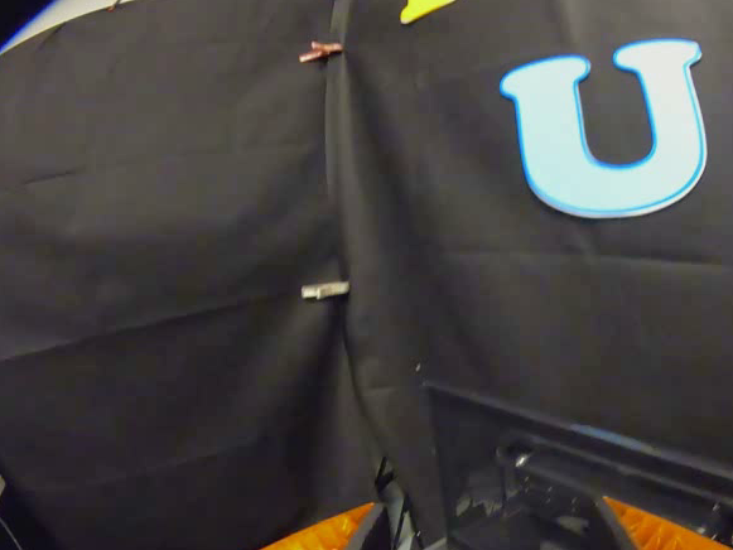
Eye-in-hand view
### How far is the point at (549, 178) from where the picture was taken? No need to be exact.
about 58 centimetres

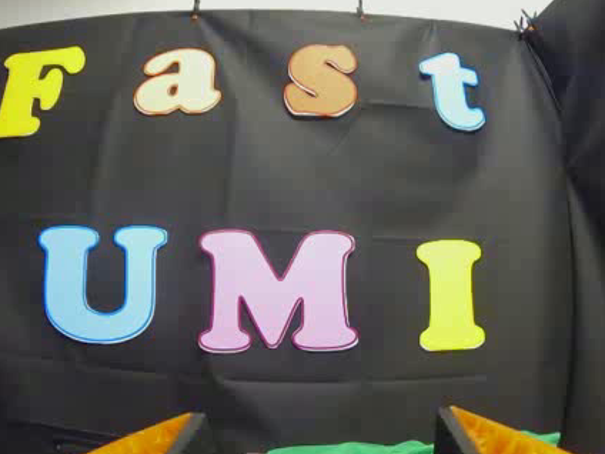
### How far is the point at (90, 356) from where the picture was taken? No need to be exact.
about 97 centimetres

